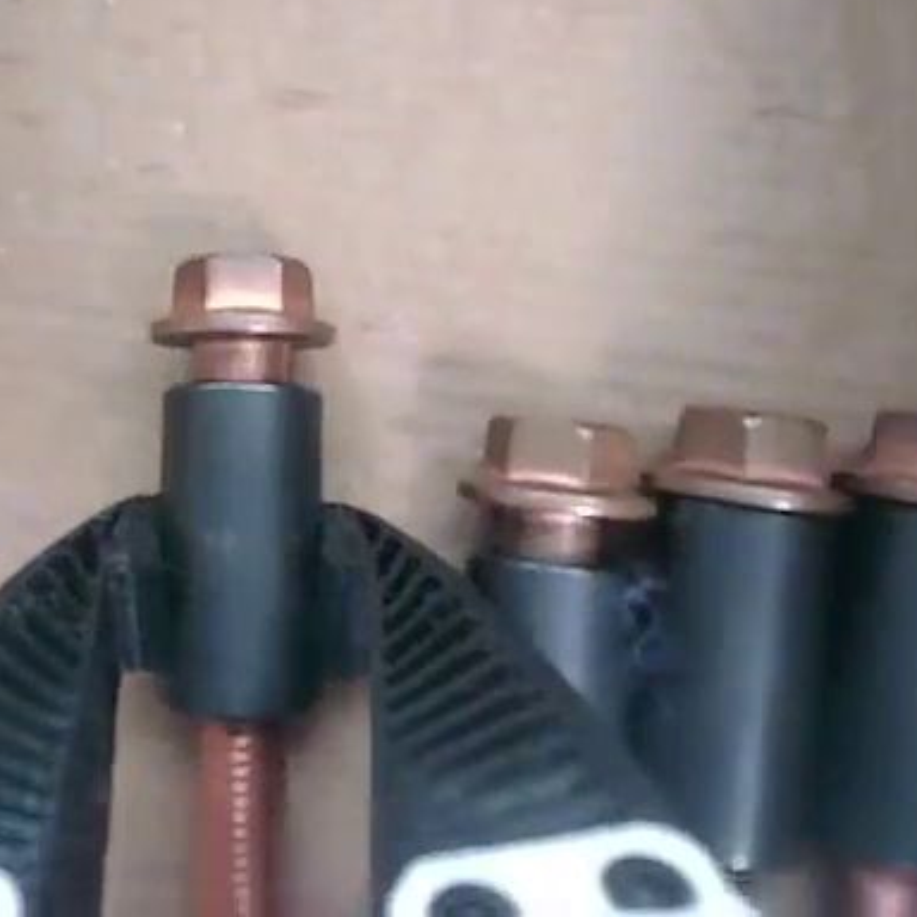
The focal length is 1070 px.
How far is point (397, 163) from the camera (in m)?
0.144
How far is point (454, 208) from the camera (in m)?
0.143
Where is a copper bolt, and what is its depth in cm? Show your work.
Pixel: (557, 481)
Endpoints: (551, 558), (565, 421)
Size in the image = sqrt((565 - 551)**2 + (558 - 421)**2) = 138 px
Real size ~ 1.5 cm
Depth = focal length * real size / size in the image = 1070 * 1.5 / 138 = 11.6 cm
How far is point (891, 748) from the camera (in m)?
0.110
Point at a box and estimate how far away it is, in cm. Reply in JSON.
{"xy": [624, 87], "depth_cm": 14.2}
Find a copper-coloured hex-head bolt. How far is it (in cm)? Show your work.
Pixel: (242, 306)
Endpoints: (165, 317), (316, 317)
Size in the image = 316 - 165 = 151 px
Real size ~ 1.7 cm
Depth = focal length * real size / size in the image = 1070 * 1.7 / 151 = 12.0 cm
